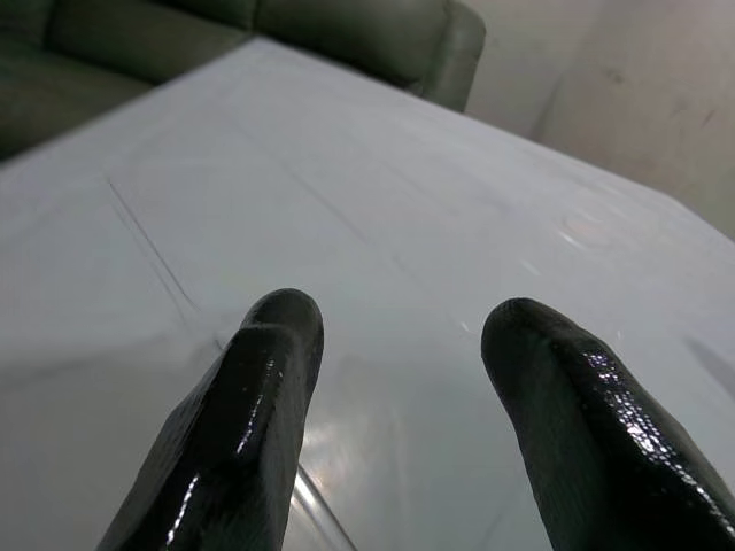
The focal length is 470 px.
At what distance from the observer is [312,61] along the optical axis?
689 millimetres

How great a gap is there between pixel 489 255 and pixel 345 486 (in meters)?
0.207

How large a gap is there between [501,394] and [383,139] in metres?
0.394

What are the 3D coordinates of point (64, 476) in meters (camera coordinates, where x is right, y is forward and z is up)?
(-0.069, 0.104, -0.044)

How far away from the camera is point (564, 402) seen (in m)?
0.071

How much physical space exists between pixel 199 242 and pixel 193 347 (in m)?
0.064

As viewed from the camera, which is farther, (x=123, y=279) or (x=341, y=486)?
(x=123, y=279)

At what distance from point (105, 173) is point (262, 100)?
23.5cm

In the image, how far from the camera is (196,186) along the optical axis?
24.1 centimetres

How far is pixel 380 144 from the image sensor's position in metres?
0.439

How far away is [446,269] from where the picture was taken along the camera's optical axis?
0.265 meters

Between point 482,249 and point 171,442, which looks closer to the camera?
point 171,442

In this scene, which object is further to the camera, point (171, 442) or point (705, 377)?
point (705, 377)

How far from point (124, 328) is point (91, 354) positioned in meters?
0.014

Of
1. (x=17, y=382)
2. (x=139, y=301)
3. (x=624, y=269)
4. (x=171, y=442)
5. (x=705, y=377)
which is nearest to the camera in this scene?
(x=171, y=442)

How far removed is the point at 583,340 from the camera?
0.078m

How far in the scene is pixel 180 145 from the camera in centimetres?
27.6

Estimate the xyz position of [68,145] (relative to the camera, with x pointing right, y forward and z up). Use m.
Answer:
(-0.150, 0.226, 0.066)

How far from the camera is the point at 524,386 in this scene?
86 millimetres

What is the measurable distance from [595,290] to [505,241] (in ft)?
0.227

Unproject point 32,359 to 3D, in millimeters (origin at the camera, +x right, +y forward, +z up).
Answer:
(-92, 125, -22)

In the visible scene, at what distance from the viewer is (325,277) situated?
0.702 feet

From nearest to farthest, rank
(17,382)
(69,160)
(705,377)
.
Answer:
(17,382)
(69,160)
(705,377)
